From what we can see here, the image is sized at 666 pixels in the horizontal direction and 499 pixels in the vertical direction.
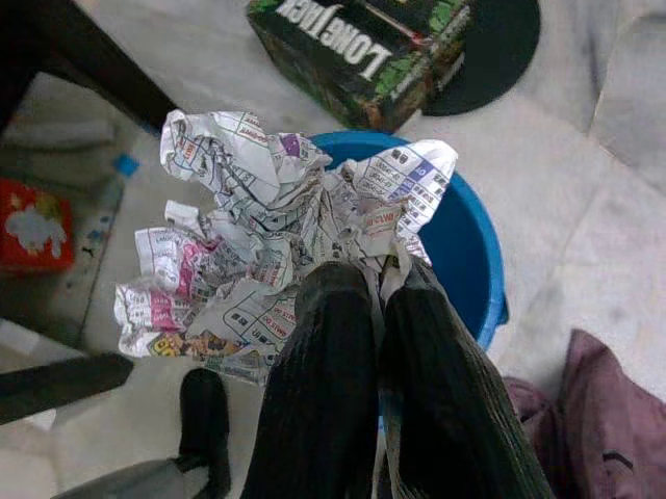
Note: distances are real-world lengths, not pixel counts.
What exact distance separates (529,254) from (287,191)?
0.564 metres

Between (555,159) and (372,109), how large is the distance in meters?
0.306

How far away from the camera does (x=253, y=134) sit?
134 millimetres

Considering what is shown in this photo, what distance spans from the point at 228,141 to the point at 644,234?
0.665m

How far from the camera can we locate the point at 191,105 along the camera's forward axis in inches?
26.34

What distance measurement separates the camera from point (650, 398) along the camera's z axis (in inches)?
22.26

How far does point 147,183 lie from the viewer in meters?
0.676

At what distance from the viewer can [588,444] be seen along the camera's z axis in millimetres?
455

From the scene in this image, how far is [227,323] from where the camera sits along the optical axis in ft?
0.410

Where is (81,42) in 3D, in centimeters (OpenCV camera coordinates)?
(-19.3, -15.8, 32.2)

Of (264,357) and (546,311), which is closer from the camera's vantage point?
(264,357)

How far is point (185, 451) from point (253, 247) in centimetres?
54.4

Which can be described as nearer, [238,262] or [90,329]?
[238,262]

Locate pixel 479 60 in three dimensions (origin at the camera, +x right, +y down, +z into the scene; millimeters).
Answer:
(212, -269, 604)

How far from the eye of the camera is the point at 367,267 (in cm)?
8.6

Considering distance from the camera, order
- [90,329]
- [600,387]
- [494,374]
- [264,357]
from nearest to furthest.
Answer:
1. [494,374]
2. [264,357]
3. [600,387]
4. [90,329]

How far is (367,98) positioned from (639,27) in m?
0.455

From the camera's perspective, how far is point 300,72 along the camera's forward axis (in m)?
0.567

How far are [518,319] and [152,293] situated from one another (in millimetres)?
567

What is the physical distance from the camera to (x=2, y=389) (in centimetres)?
42.8

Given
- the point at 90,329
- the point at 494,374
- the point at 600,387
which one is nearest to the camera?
the point at 494,374

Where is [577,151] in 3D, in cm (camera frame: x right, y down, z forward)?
(35.7, -13.9, 60.9)

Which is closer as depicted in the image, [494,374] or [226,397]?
[494,374]
